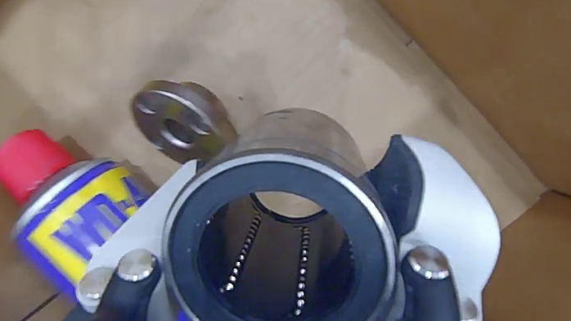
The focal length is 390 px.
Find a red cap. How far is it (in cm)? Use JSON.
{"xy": [29, 155], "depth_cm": 18.6}
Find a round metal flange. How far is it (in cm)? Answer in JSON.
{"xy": [182, 119], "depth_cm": 18.6}
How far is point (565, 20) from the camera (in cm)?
10.5
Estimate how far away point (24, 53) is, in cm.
22.3
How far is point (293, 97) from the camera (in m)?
0.215
